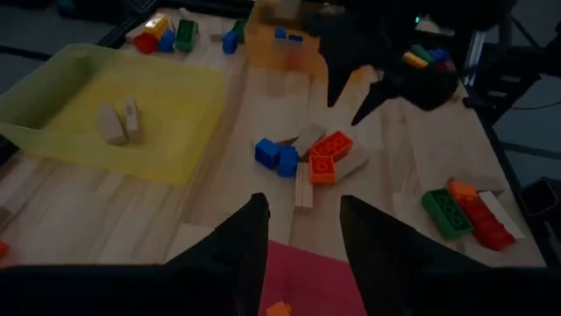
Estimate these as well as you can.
Which should a helper touch first if told to work through the objects from left to right in this photo, the green brick at <444, 211> or the blue brick at <267, 149>?
[A] the green brick [B] the blue brick
[B] the blue brick
When the blue brick at <267, 149> is pulled away from the green brick at <444, 211>, which side of the blue brick at <267, 149> goes first, left or right?
[A] left [B] right
[A] left
If this photo were rotated 180 degrees, would the tan wooden block at <133, 122> end up left of centre?
[A] yes [B] no
[B] no
